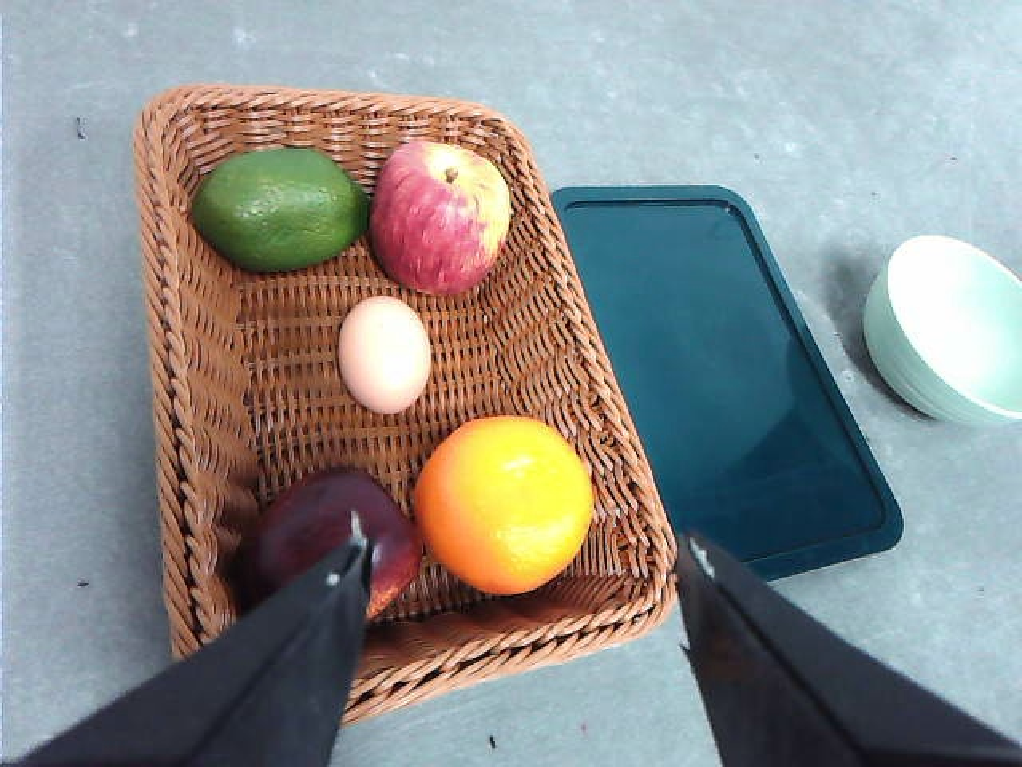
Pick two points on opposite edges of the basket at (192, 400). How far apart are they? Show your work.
True size ~ 19.8 cm
Edge pixels: (153, 413), (615, 380)
Apparent size = sqrt((615 - 153)**2 + (413 - 380)**2) = 463 px
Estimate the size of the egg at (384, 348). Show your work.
True size ~ 5.9 cm
Edge pixels: (384, 296), (384, 414)
Apparent size = 414 - 296 = 118 px
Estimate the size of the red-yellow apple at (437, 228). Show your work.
True size ~ 7.5 cm
Edge pixels: (427, 292), (452, 145)
Apparent size = sqrt((452 - 427)**2 + (292 - 145)**2) = 149 px
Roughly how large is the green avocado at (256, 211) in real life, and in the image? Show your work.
True size ~ 8.3 cm
Edge pixels: (193, 217), (368, 201)
Apparent size = sqrt((368 - 193)**2 + (217 - 201)**2) = 176 px
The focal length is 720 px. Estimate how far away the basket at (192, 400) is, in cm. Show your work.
Distance from the camera = focal length * true size / apparent size = 720 * 19.8 / 463 = 30.8 cm
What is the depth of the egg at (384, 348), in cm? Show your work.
Distance from the camera = focal length * true size / apparent size = 720 * 5.9 / 118 = 36.0 cm
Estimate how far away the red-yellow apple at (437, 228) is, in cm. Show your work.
Distance from the camera = focal length * true size / apparent size = 720 * 7.5 / 149 = 36.2 cm
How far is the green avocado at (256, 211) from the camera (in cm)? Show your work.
Distance from the camera = focal length * true size / apparent size = 720 * 8.3 / 176 = 34.0 cm
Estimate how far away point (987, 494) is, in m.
0.480
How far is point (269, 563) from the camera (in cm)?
26.4
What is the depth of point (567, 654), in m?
0.283
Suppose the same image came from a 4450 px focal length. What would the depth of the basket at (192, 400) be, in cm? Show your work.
Distance from the camera = focal length * true size / apparent size = 4450 * 19.8 / 463 = 190.3 cm
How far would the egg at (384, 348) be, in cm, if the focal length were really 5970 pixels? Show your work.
Distance from the camera = focal length * true size / apparent size = 5970 * 5.9 / 118 = 298.5 cm
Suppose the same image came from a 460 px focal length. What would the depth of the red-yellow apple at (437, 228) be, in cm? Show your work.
Distance from the camera = focal length * true size / apparent size = 460 * 7.5 / 149 = 23.2 cm
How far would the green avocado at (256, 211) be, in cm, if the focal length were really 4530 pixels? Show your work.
Distance from the camera = focal length * true size / apparent size = 4530 * 8.3 / 176 = 213.6 cm
